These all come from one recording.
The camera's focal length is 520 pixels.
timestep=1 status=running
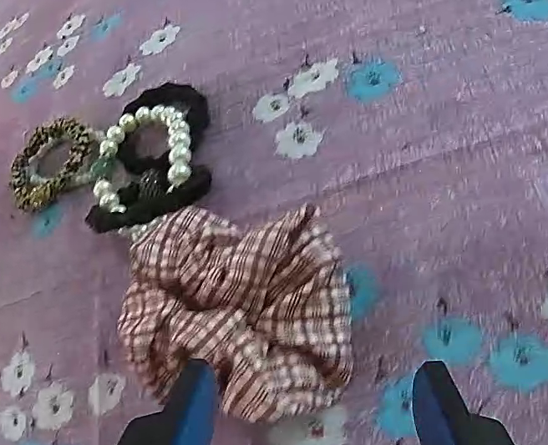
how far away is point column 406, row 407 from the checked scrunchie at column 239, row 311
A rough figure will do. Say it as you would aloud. Six centimetres
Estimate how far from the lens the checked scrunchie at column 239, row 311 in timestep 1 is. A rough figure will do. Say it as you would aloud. Seventeen centimetres
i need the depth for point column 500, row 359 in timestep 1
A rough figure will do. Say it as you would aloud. Fifteen centimetres
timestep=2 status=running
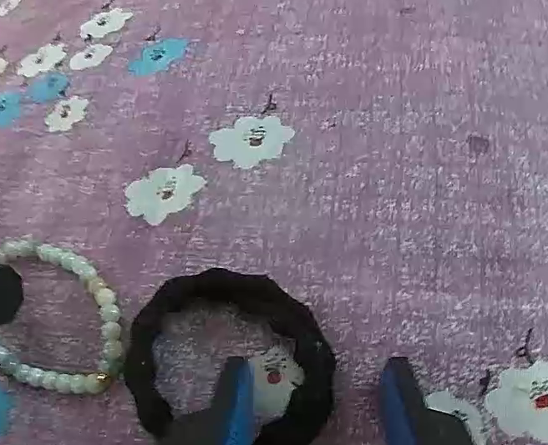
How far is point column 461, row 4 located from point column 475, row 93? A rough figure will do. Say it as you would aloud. Six centimetres
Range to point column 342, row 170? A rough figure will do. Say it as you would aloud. Sixteen centimetres
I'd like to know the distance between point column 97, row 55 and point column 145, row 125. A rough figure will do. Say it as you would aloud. Six centimetres
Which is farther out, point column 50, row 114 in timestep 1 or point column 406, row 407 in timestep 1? Point column 50, row 114 in timestep 1
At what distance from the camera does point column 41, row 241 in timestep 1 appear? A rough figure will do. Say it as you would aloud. Twenty-seven centimetres
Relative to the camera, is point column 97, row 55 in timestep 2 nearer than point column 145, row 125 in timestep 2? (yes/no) No
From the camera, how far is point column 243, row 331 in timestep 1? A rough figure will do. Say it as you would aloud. Sixteen centimetres
